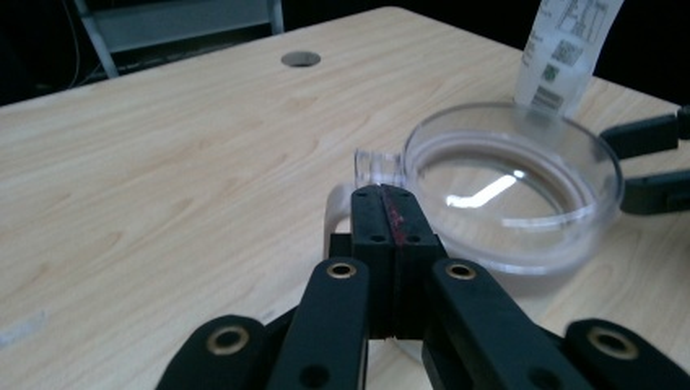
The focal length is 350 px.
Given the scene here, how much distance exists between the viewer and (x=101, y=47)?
128.9cm

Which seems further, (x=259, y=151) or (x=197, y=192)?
(x=259, y=151)

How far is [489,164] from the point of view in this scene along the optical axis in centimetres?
16.3

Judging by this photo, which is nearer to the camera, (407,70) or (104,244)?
(104,244)

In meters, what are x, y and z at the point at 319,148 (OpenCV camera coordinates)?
(-0.022, -0.041, 0.308)

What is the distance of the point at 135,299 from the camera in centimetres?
20.3

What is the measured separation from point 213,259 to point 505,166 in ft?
0.58

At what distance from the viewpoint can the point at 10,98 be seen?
43.67 inches

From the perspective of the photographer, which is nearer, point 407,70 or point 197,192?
point 197,192

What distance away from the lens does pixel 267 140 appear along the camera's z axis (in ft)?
1.03

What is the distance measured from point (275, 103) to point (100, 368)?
264 mm

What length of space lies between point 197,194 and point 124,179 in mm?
63

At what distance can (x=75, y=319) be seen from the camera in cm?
19.3

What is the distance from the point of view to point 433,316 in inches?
2.96

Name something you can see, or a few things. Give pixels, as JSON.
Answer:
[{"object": "clear glass mug", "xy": [511, 182]}]

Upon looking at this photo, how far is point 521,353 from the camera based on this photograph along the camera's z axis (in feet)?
0.16

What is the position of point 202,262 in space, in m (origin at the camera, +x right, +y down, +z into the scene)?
(-0.090, 0.042, 0.221)

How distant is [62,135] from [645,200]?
433mm
